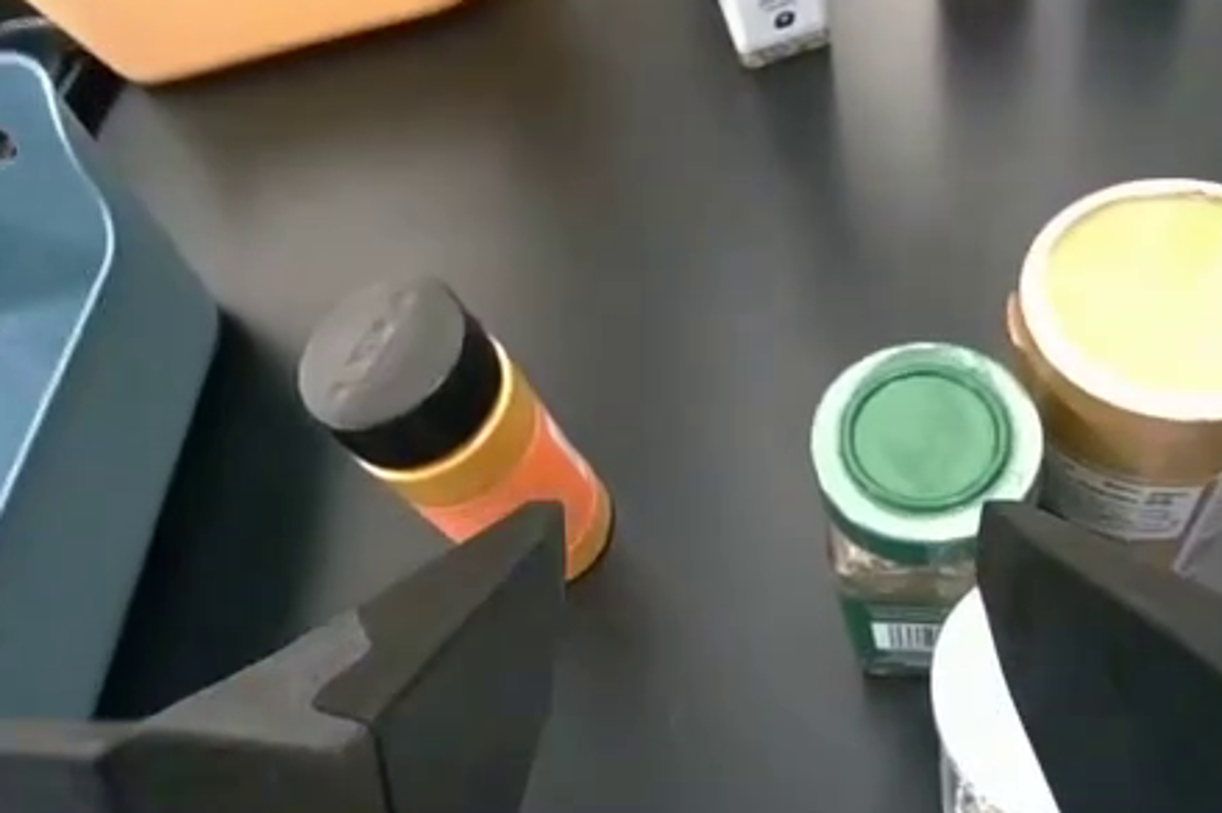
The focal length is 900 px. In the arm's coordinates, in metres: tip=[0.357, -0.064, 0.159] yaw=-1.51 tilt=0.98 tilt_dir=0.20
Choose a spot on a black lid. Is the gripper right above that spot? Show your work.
Black lid: at (402, 374)
Spot straight below the gripper: (857, 795)
Offset right in the image: about -0.092 m
Offset up in the image: about 0.075 m
Image right, in the arm's axes = (cos(yaw), sin(yaw)) = (cos(-1.51), sin(-1.51)) = (0.061, -0.998)
Image up, in the arm's axes = (-sin(yaw), cos(yaw)) = (0.998, 0.061)
Move = offset right * image right + offset up * image up = -0.092 * (0.061, -0.998) + 0.075 * (0.998, 0.061) = (0.069, 0.096) m
Goal = tip + move = (0.357, -0.064) + (0.069, 0.096) = (0.426, 0.032) m
Length of the move = sqrt(0.069^2 + 0.096^2) = 0.118 m
Lined up (within 0.02 m)? 0.118 >= 0.02, so no
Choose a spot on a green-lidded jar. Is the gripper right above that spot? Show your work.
Green-lidded jar: at (928, 435)
Spot straight below the gripper: (857, 795)
Offset right in the image: about 0.024 m
Offset up in the image: about 0.044 m
Image right, in the arm's axes = (cos(yaw), sin(yaw)) = (cos(-1.51), sin(-1.51)) = (0.061, -0.998)
Image up, in the arm's axes = (-sin(yaw), cos(yaw)) = (0.998, 0.061)
Move = offset right * image right + offset up * image up = 0.024 * (0.061, -0.998) + 0.044 * (0.998, 0.061) = (0.045, -0.021) m
Goal = tip + move = (0.357, -0.064) + (0.045, -0.021) = (0.402, -0.085) m
Length of the move = sqrt(0.045^2 + (-0.021)^2) = 0.050 m
Lined up (within 0.02 m)? 0.050 >= 0.02, so no
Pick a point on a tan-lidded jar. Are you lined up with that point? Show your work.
Tan-lidded jar: at (1181, 302)
Spot straight below the gripper: (857, 795)
Offset right in the image: about 0.076 m
Offset up in the image: about 0.066 m
Image right, in the arm's axes = (cos(yaw), sin(yaw)) = (cos(-1.51), sin(-1.51)) = (0.061, -0.998)
Image up, in the arm's axes = (-sin(yaw), cos(yaw)) = (0.998, 0.061)
Move = offset right * image right + offset up * image up = 0.076 * (0.061, -0.998) + 0.066 * (0.998, 0.061) = (0.071, -0.072) m
Goal = tip + move = (0.357, -0.064) + (0.071, -0.072) = (0.428, -0.136) m
Length of the move = sqrt(0.071^2 + (-0.072)^2) = 0.101 m
Lined up (within 0.02 m)? 0.101 >= 0.02, so no
